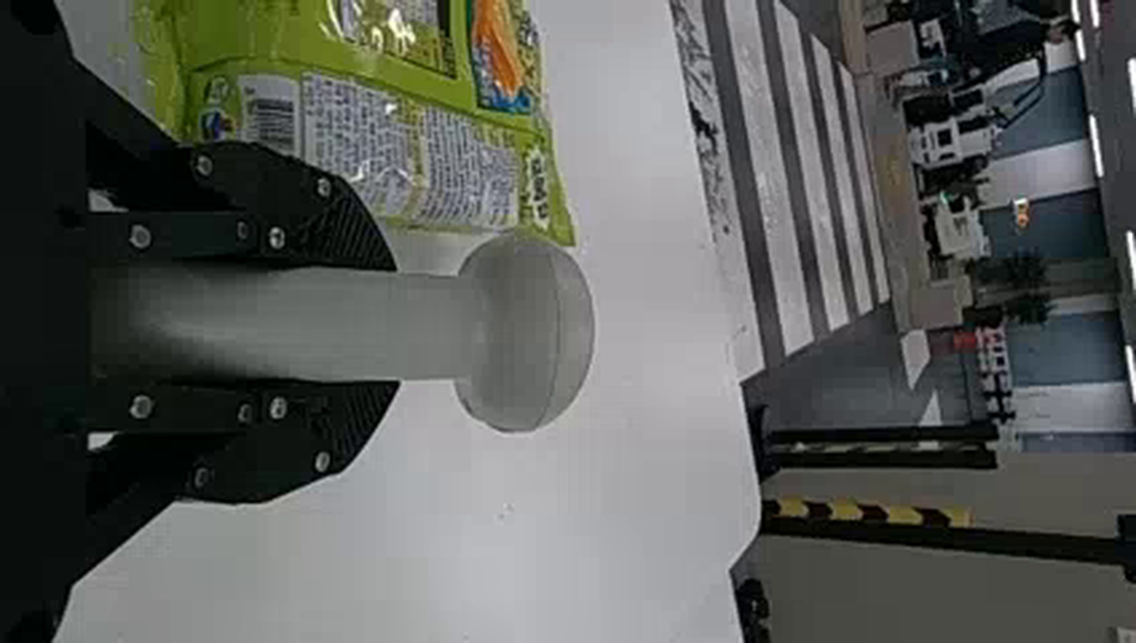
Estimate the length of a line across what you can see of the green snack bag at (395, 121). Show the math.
Real size: about 19.6 cm
Endpoints: (175, 121), (545, 121)
Size in pixels = 545 - 175 = 370 px
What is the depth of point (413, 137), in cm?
26.9
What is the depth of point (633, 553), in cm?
45.8
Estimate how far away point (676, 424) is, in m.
0.533
